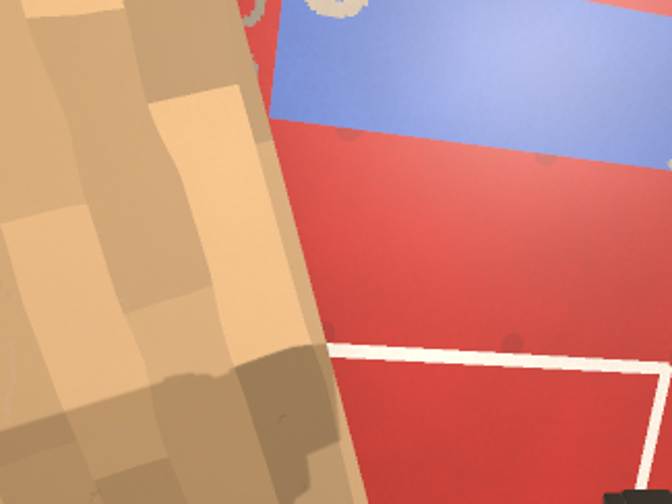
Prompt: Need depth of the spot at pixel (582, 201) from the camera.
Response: Close to 133 mm.

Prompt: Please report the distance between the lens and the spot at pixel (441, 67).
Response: 123 mm, roughly.

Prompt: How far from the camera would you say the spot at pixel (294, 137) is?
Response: Maybe 122 mm.

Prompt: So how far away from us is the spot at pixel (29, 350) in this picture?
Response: Depth: 122 mm.

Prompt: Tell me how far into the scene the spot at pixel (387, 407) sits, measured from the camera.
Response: Depth: 136 mm.

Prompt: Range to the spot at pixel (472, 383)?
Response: I'd say 137 mm.

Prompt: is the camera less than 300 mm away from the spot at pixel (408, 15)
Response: yes

